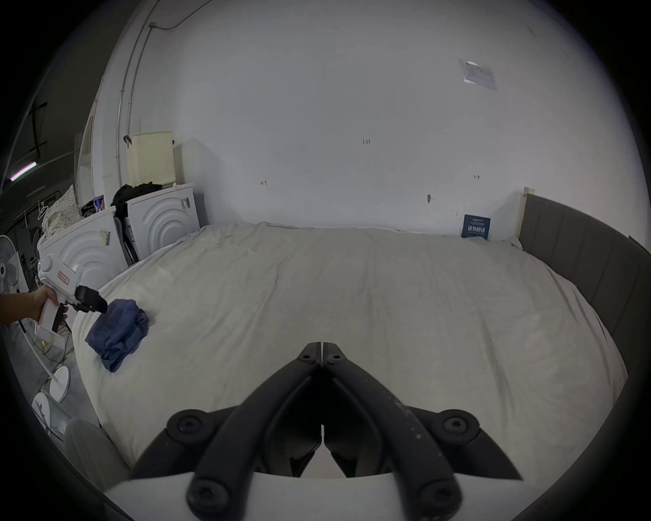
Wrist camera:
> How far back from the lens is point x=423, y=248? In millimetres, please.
714
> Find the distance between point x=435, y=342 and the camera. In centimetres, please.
30.8
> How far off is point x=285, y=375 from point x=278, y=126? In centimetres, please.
124.7
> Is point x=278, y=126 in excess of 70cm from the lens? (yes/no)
yes
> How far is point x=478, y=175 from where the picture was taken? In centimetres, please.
74.9
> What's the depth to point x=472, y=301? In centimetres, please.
39.3
